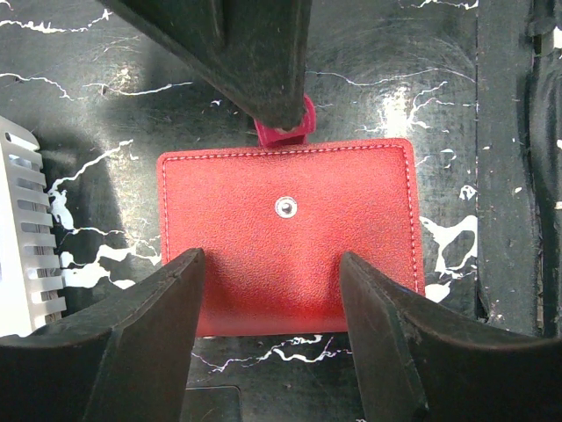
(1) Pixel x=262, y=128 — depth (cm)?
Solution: approximately 15.0 cm
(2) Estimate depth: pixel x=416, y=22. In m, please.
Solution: approximately 0.173 m
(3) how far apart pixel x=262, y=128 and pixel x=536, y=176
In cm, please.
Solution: approximately 12.6 cm
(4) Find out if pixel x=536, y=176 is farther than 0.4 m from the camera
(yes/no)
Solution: no
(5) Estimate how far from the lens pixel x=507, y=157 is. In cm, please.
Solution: approximately 17.5 cm
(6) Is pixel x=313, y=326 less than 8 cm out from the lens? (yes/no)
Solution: no
